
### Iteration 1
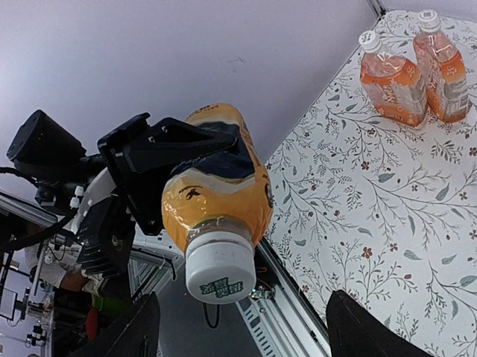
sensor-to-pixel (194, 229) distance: 112 millimetres.
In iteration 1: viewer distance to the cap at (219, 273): 96 millimetres.

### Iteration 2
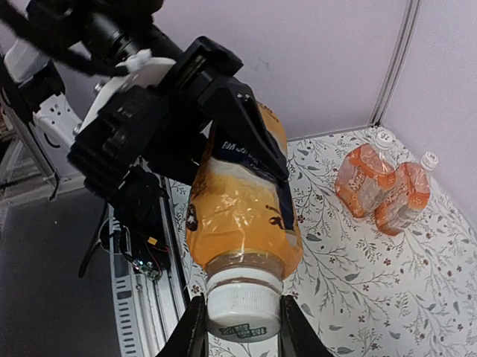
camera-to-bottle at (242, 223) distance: 104 millimetres.
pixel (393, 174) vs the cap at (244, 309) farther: Pixel (393, 174).
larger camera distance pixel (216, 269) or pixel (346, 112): Pixel (346, 112).
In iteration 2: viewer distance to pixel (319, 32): 522 millimetres.
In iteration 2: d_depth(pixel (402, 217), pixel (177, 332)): 341 millimetres.
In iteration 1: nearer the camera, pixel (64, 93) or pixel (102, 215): Pixel (102, 215).
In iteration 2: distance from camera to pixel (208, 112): 141 millimetres.
